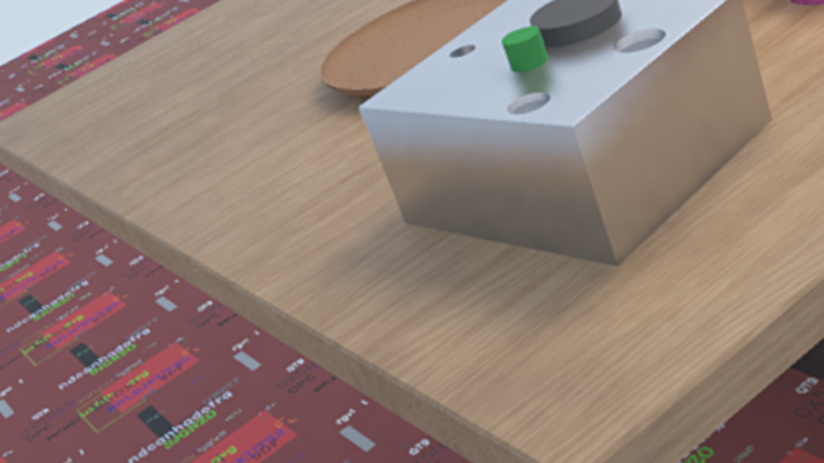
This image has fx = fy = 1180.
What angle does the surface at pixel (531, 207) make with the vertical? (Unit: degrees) approx. 0 degrees
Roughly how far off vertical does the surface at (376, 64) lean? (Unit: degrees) approx. 90 degrees
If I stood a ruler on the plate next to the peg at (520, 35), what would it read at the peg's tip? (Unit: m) approx. 0.017 m
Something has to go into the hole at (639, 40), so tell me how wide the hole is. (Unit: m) approx. 0.027 m
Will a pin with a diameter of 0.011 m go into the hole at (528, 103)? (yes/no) yes
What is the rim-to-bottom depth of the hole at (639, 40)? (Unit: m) approx. 0.006 m
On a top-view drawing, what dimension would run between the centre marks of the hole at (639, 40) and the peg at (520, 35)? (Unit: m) approx. 0.059 m
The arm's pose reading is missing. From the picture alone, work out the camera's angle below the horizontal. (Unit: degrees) approx. 27 degrees
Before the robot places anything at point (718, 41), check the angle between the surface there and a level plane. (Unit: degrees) approx. 90 degrees
